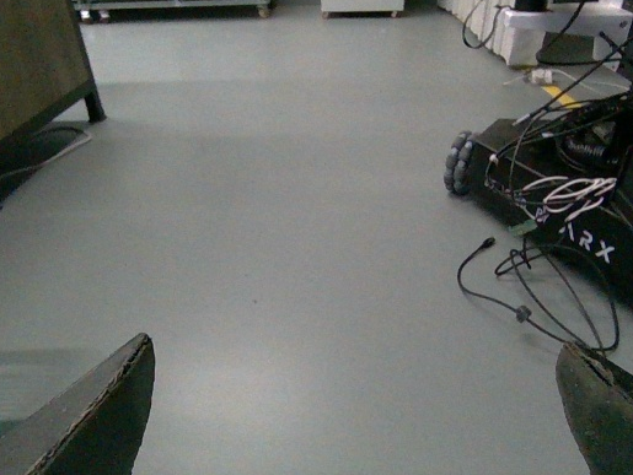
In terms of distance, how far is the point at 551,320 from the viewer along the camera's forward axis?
32.17 inches

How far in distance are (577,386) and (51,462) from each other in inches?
3.53

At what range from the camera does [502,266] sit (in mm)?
942

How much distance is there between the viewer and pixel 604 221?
815 millimetres

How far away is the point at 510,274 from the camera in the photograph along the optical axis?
93.3 centimetres

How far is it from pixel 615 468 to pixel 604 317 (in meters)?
0.856

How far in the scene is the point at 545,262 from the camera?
0.963m

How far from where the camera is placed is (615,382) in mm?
83

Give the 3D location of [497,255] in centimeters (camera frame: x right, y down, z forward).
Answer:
(36.4, 3.7, 98.6)

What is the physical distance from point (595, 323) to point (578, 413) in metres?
0.831

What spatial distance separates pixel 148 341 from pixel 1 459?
1.44 inches

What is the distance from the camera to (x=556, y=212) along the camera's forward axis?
898 millimetres

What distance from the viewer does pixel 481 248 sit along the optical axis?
0.996 metres

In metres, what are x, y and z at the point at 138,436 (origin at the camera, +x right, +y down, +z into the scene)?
(-0.033, 0.037, 0.091)

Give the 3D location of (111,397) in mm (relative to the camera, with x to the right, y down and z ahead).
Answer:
(-34, 26, 80)

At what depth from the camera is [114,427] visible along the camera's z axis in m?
0.082
